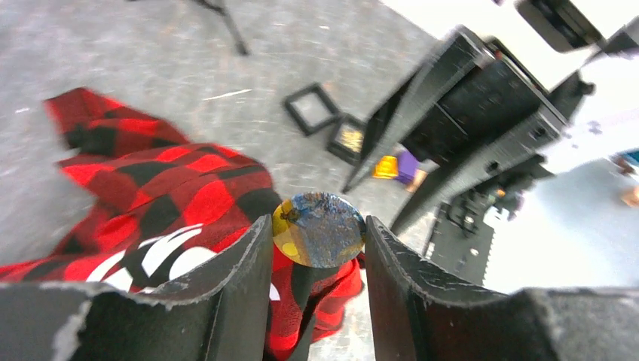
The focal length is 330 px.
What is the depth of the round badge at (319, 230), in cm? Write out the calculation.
Physical size ~ 3.4 cm
Endpoints: (319, 192), (319, 267)
Apparent size = 267 - 192 = 75 px
Distance from the camera = focal length * physical size / apparent size = 330 * 3.4 / 75 = 15.0 cm
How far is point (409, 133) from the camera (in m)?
0.26
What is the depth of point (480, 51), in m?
0.19
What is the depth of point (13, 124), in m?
0.40
